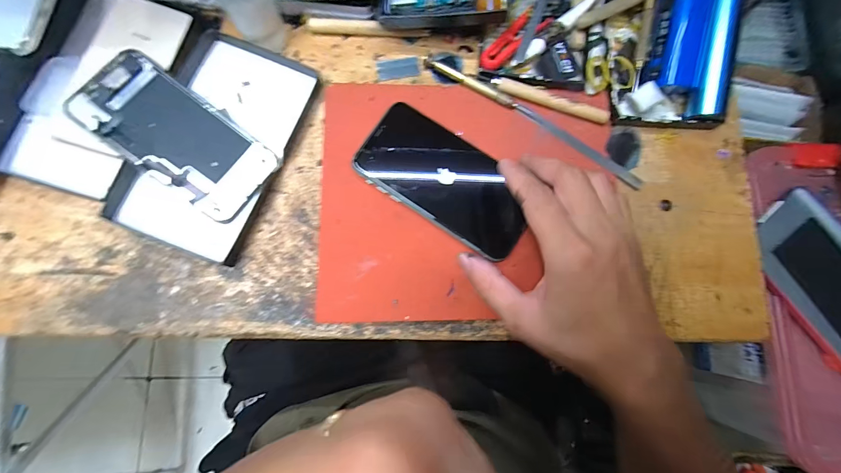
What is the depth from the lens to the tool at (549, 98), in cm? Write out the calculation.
Edge pixels: (490, 80), (608, 120)
Real size across the line of sight ≈ 10.9 cm
Size in the image = sqrt((608 - 490)^2 + (120 - 80)^2) = 125 px
Focal length ≈ 360 px
Depth = focal length * real size / size in the image = 360 * 10.9 / 125 = 31.4 cm
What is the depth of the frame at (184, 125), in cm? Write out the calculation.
Edge pixels: (93, 76), (252, 196)
Real size across the line of sight ≈ 15.6 cm
Size in the image = sqrt((252 - 93)^2 + (196 - 76)^2) = 199 px
Depth = focal length * real size / size in the image = 360 * 15.6 / 199 = 28.2 cm
